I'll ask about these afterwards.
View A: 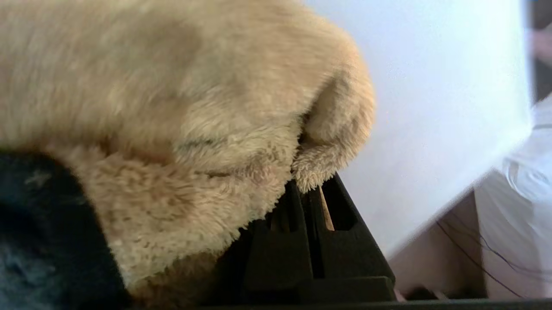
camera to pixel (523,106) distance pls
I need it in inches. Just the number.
6.3
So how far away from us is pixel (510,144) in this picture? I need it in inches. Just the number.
6.6
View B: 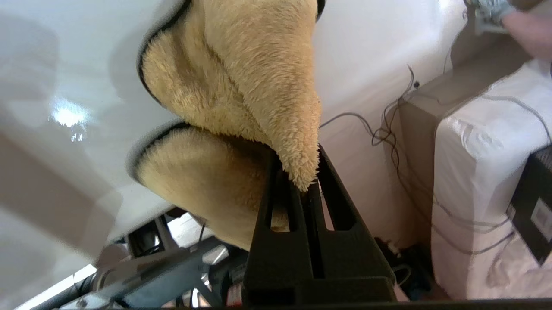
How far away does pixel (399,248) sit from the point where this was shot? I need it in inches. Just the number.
62.1
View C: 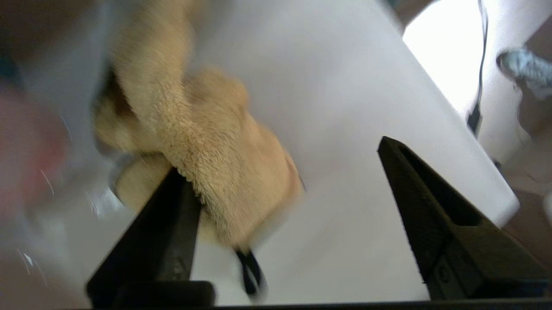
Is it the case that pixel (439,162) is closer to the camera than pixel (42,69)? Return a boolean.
false
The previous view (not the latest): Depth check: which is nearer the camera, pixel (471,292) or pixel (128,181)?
pixel (128,181)
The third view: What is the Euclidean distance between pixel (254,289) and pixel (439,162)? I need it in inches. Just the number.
8.4
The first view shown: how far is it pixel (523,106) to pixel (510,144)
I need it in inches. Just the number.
0.9
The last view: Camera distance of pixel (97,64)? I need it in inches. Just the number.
7.7
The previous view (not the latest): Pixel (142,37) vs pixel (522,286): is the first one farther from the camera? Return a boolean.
false
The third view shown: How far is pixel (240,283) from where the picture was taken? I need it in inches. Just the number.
9.8
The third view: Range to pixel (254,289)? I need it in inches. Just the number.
9.8
